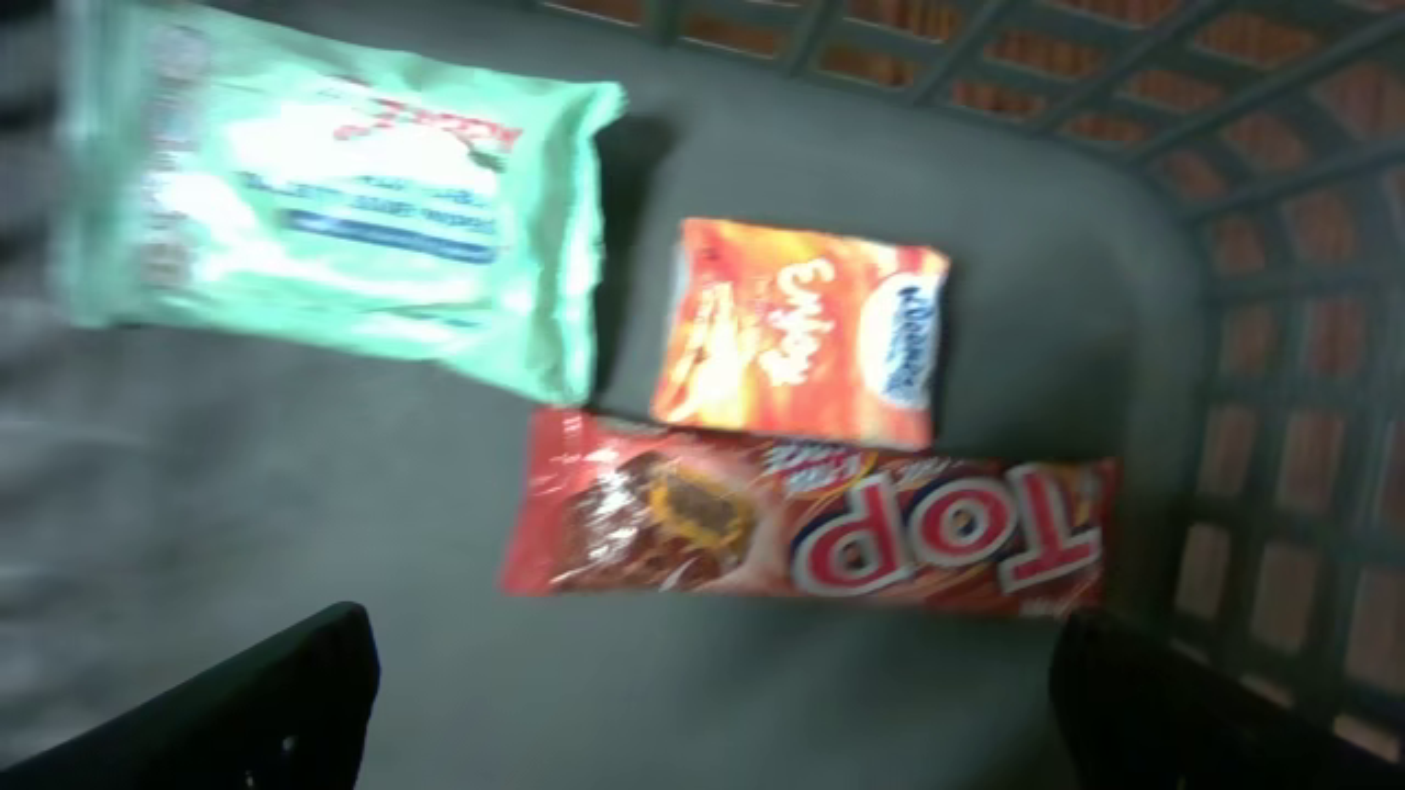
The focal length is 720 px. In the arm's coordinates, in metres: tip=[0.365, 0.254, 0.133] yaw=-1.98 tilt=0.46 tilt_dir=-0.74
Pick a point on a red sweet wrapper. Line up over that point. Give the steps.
Red sweet wrapper: at (666, 508)
Where the gripper would land: (646, 514)
Error right in the picture ≈ 0.005 m
Error up in the picture ≈ 0.002 m
Picture right, in the arm's axes = (cos(yaw), sin(yaw)) = (cos(-1.98), sin(-1.98)) = (-0.398, -0.917)
Picture up, in the arm's axes = (-sin(yaw), cos(yaw)) = (0.917, -0.398)
Move = error right × picture right + error up × picture up = 0.005 × (-0.398, -0.917) + 0.002 × (0.917, -0.398) = (0.000, -0.005) m
Target = tip + move = (0.365, 0.254) + (0.000, -0.005) = (0.365, 0.249) m
Distance to move = √(0.000² + (-0.005)²) = 0.005 m
Lined up to begin with (within 0.02 m)? 0.005 < 0.02, so yes
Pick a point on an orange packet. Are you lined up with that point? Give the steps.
Orange packet: at (806, 319)
Where the gripper would land: (646, 514)
Error right in the picture ≈ 0.038 m
Error up in the picture ≈ 0.051 m
Picture right, in the arm's axes = (cos(yaw), sin(yaw)) = (cos(-1.98), sin(-1.98)) = (-0.398, -0.917)
Picture up, in the arm's axes = (-sin(yaw), cos(yaw)) = (0.917, -0.398)
Move = error right × picture right + error up × picture up = 0.038 × (-0.398, -0.917) + 0.051 × (0.917, -0.398) = (0.032, -0.055) m
Target = tip + move = (0.365, 0.254) + (0.032, -0.055) = (0.397, 0.199) m
Distance to move = √(0.032² + (-0.055)²) = 0.064 m
Lined up (within 0.02 m)? 0.064 ≥ 0.02, so no
